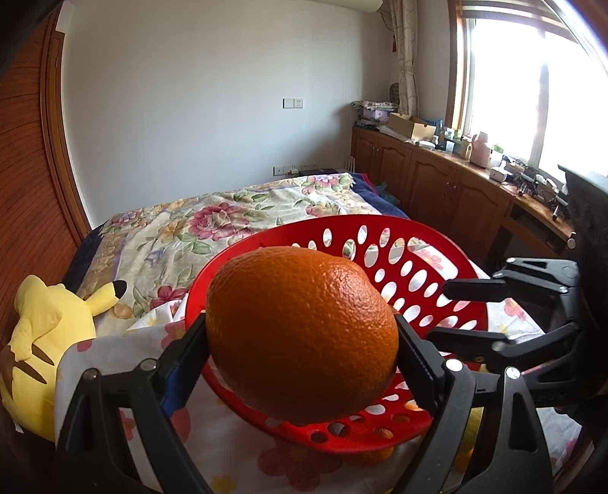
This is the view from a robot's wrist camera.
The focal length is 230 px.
Which one's further back, the spot at pixel [355, 206] or the spot at pixel [382, 186]?
the spot at pixel [382, 186]

Which one's further back, the spot at pixel [123, 286] or the spot at pixel [321, 60]?
the spot at pixel [321, 60]

Which one's further back, the spot at pixel [334, 89] or the spot at pixel [231, 274]?
the spot at pixel [334, 89]

The spot at pixel [321, 60] to the spot at pixel [123, 286], how far?
203.4 cm

Any idea how far the spot at pixel [355, 206] is from the spot at pixel [382, 186]?
82.6 cm

What is the distance between the spot at pixel [231, 274] and the spot at pixel [334, 89], measured point to point?
212.5 cm

